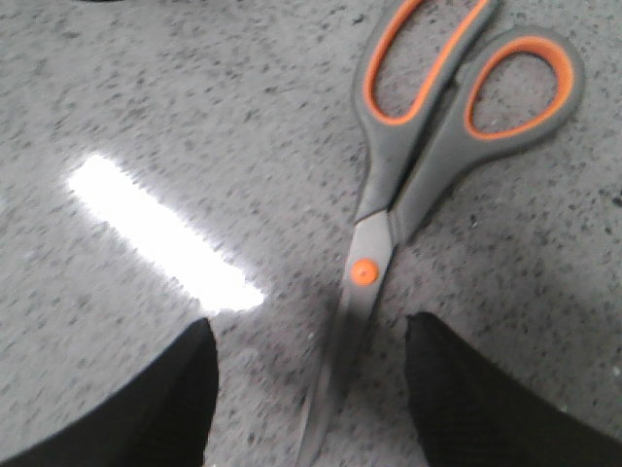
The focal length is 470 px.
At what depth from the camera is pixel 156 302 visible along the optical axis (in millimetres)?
187

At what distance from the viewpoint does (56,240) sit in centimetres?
18.9

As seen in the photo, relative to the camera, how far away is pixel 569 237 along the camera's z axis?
0.18m

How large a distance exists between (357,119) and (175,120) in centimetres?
7.2

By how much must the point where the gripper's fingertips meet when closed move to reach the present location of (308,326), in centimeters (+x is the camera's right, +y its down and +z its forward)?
(-0.3, 0.8, 6.7)

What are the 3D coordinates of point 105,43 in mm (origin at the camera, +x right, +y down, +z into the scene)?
(-84, -72, 192)

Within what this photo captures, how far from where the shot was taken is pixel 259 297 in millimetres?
186

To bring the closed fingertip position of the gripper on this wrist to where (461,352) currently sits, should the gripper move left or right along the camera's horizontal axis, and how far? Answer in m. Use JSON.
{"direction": "right", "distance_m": 0.028}

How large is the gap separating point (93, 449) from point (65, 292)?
5.53 inches

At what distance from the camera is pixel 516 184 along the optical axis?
18.5 cm

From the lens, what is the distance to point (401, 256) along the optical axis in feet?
0.61

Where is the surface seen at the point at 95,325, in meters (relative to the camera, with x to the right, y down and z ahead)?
(-0.086, 0.040, 0.188)

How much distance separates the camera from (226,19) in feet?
0.63

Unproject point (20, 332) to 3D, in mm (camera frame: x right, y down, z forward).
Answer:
(-115, 43, 189)

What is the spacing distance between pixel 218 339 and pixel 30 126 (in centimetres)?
11.3

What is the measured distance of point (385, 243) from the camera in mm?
180

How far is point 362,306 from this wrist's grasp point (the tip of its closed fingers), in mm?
65

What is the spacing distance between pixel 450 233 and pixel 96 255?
0.14m

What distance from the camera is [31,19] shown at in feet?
0.63

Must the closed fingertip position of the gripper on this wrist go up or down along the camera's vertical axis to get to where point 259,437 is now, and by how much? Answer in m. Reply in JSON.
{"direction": "down", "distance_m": 0.050}

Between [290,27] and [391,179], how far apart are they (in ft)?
0.24
